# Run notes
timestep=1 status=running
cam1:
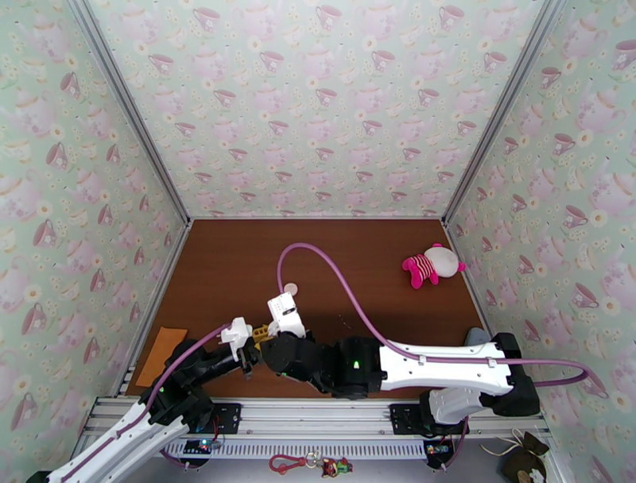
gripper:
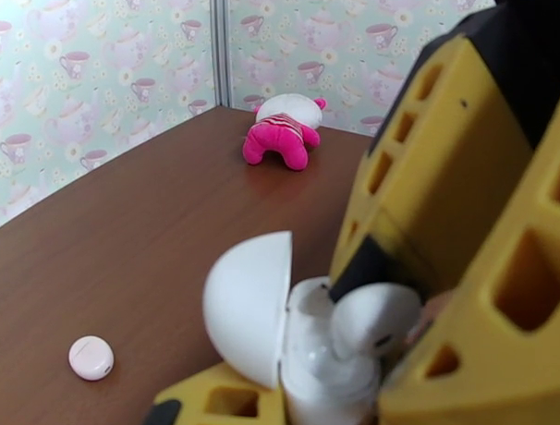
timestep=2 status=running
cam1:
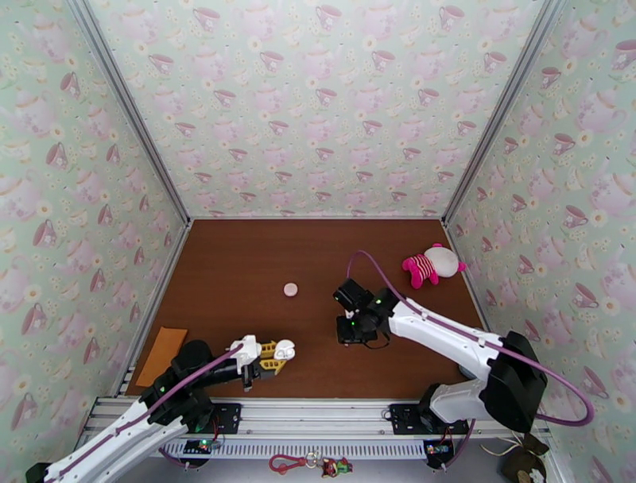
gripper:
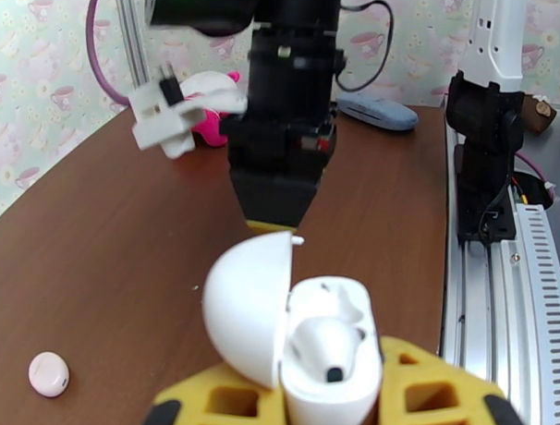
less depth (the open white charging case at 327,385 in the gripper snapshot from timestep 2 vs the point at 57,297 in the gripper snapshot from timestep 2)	the open white charging case at 327,385 in the gripper snapshot from timestep 2
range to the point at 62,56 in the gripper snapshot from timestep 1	58.9 cm
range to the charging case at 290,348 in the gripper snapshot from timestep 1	7.3 cm
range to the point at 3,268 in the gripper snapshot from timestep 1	44.7 cm
